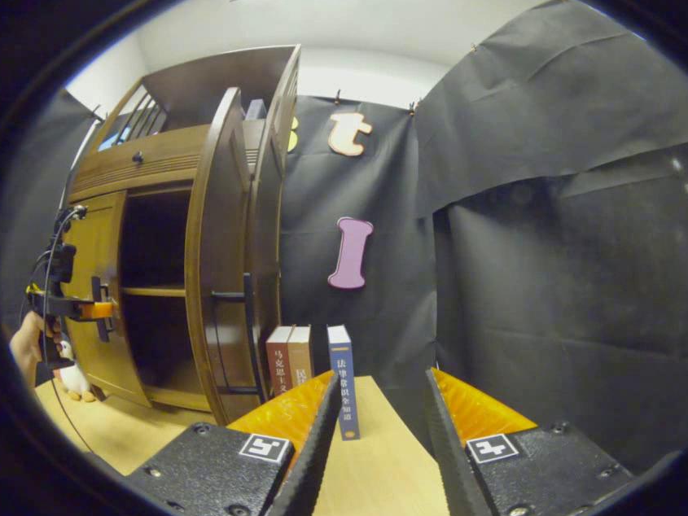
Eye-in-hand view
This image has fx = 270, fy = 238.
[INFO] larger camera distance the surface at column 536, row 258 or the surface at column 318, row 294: surface at column 318, row 294
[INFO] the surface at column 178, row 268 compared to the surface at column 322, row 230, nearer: surface at column 178, row 268
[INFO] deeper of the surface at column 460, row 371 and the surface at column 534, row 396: surface at column 460, row 371
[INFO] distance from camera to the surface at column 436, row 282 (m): 1.09
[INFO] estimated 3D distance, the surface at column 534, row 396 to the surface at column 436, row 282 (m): 0.71
